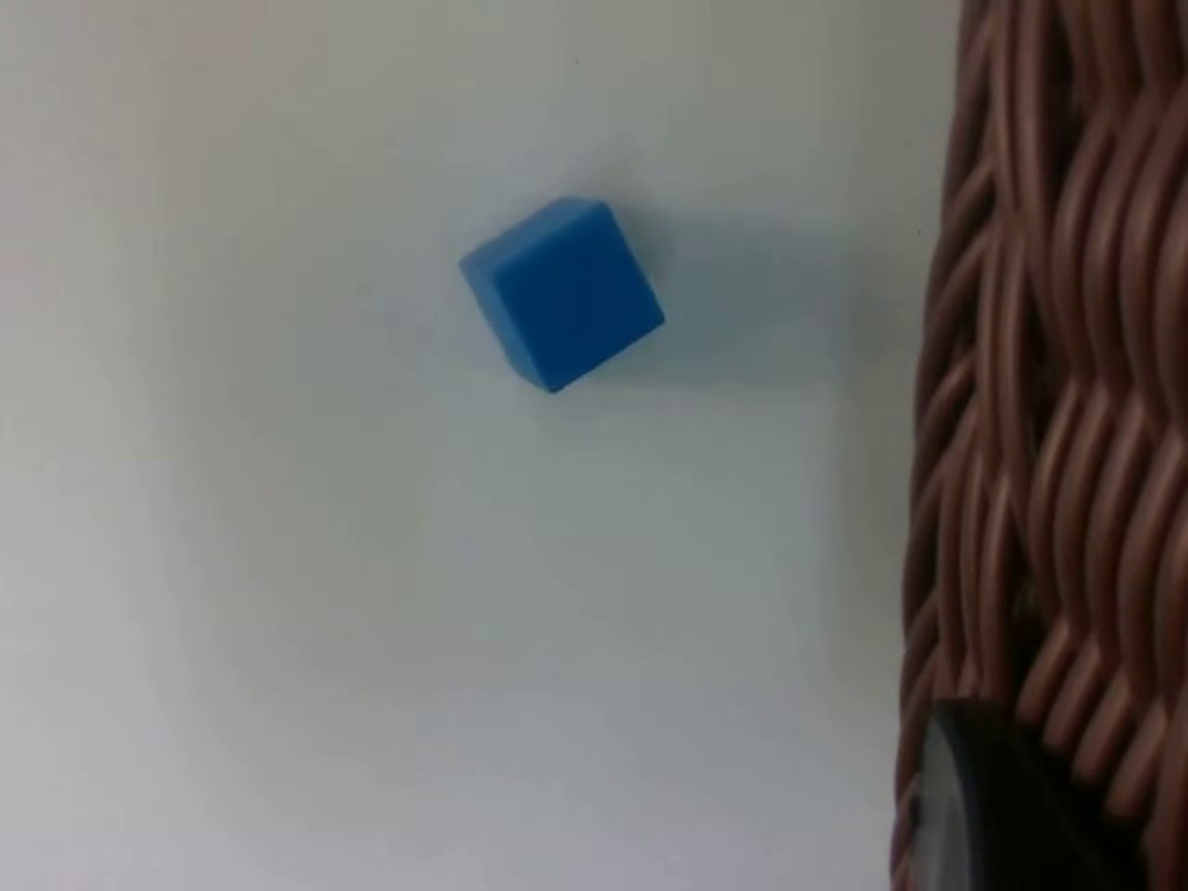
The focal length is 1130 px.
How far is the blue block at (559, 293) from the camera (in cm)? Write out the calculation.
True size: about 3.6 cm
Endpoints: (494, 333), (632, 250)
Apparent size = sqrt((632 - 494)^2 + (333 - 250)^2) = 161 px
Distance = focal length * true size / apparent size = 1130 * 3.6 / 161 = 25.3 cm
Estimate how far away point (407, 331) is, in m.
0.255
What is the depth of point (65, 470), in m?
0.238
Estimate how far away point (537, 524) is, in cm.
27.4
